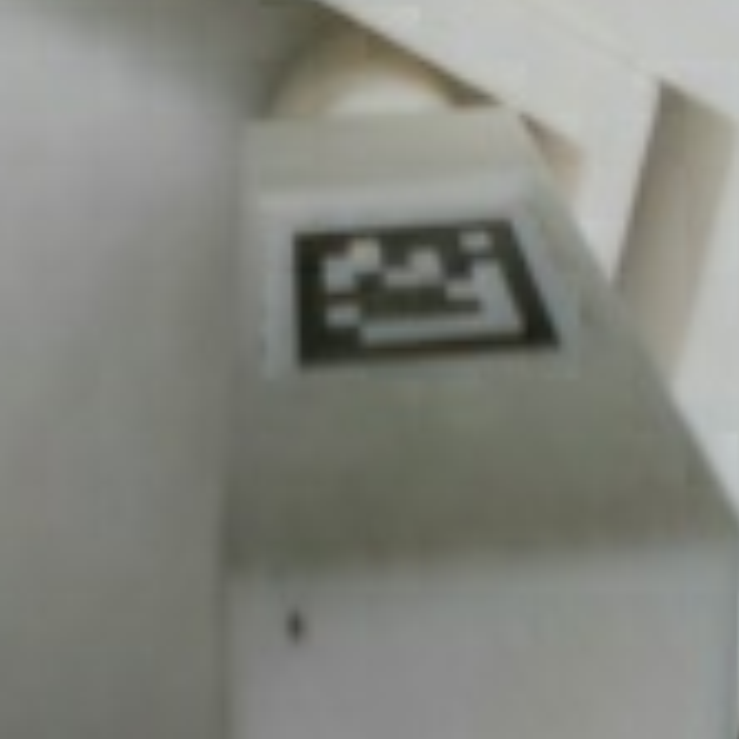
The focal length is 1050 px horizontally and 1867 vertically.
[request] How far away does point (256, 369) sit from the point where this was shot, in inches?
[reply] 3 inches
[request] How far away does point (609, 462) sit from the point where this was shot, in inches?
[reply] 3 inches
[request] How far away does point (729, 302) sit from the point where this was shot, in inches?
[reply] 5 inches
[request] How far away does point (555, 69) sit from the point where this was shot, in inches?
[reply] 5 inches
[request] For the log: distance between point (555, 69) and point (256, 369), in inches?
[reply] 2 inches
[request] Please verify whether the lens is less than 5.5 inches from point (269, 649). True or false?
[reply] true
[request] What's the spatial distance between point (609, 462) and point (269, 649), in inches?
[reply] 1 inch
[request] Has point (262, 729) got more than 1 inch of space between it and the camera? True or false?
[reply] true
